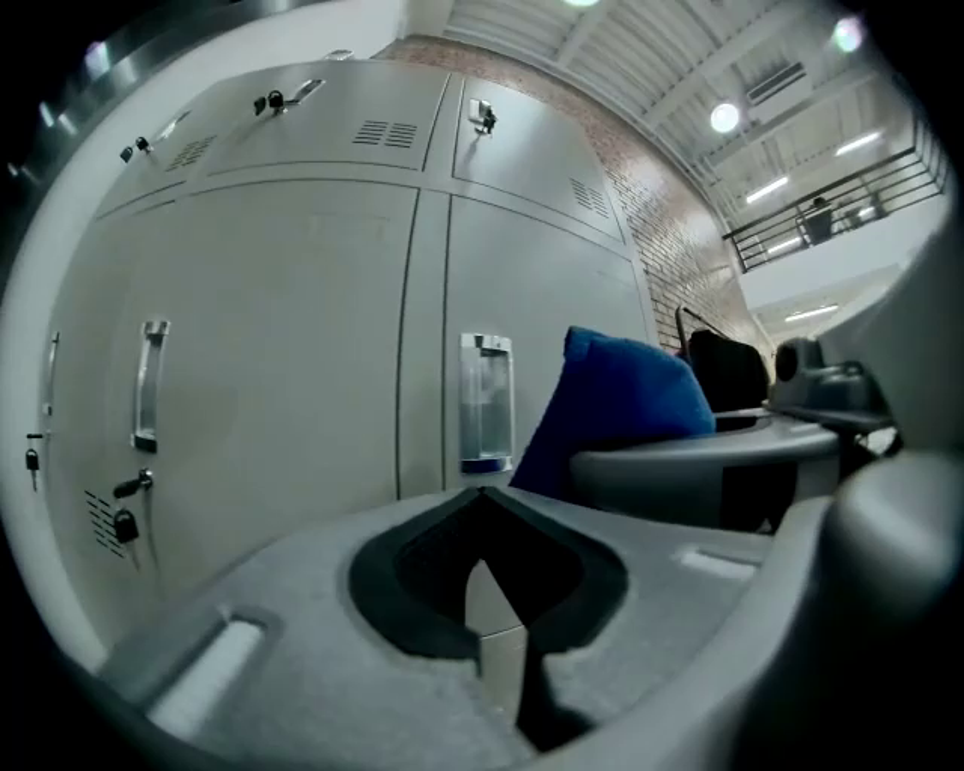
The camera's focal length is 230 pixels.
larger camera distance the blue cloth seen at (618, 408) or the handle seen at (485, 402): handle
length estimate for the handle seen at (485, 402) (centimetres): 11
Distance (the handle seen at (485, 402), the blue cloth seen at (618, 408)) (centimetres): 10
